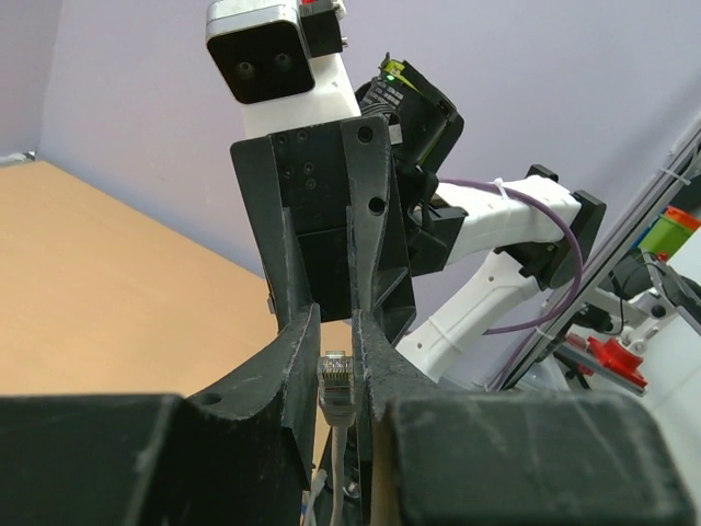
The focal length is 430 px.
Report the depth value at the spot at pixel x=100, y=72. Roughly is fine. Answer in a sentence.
The distance between the lens and the spot at pixel x=100, y=72 is 777mm.
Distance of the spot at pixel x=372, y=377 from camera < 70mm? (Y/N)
N
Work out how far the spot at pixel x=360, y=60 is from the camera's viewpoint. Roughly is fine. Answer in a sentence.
The spot at pixel x=360, y=60 sits 702mm from the camera.
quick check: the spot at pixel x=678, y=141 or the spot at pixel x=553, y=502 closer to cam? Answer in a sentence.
Of the spot at pixel x=678, y=141 and the spot at pixel x=553, y=502, the lower depth value goes to the spot at pixel x=553, y=502.
